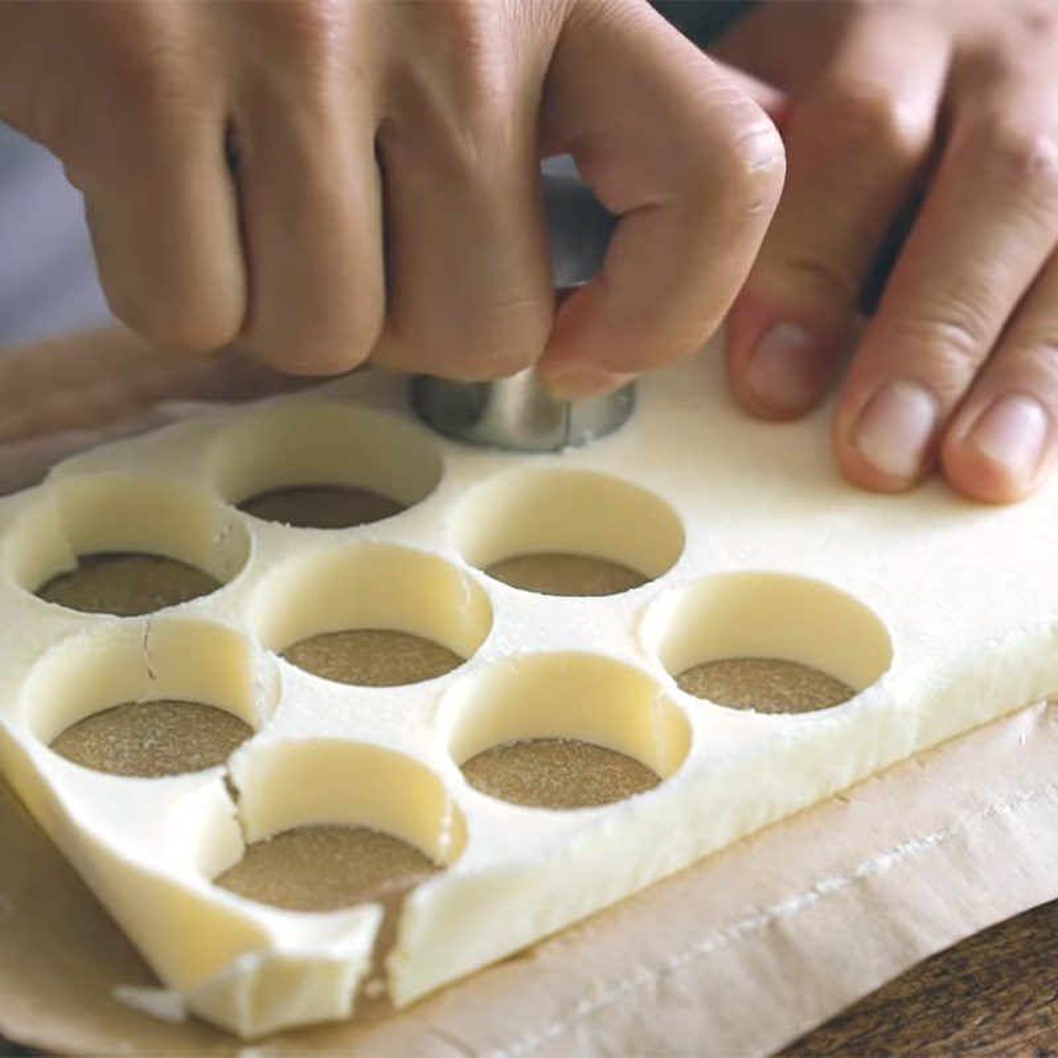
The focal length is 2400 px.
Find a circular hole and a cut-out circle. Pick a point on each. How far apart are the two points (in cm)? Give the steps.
Circular hole: at (150, 697), depth: about 34.1 cm
Cut-out circle: at (562, 730), depth: about 34.0 cm
Difference across the image: about 5.9 cm
Depth difference = 34.1 - 34.0 = 0.1 cm
Distance = sqrt(difference across the image^2 + depth difference^2) = sqrt(5.9^2 + 0.1^2) = 5.9 cm
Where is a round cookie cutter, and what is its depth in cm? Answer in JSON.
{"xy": [525, 390], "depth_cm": 37.1}
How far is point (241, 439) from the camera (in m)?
0.378
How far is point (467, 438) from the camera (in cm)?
37.8
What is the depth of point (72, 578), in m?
0.367
